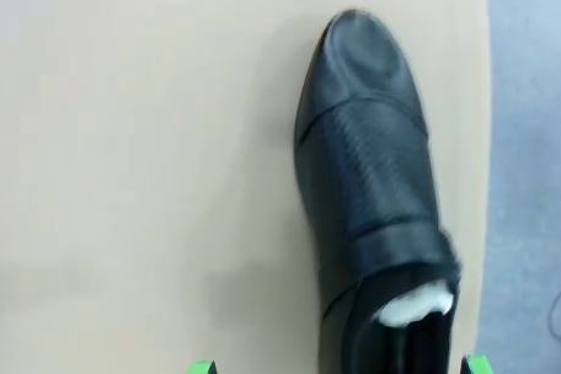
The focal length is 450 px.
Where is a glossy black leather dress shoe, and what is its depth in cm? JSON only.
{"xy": [389, 266], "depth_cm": 20.9}
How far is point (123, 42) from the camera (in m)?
0.238
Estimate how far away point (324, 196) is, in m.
0.246
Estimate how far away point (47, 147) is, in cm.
23.4
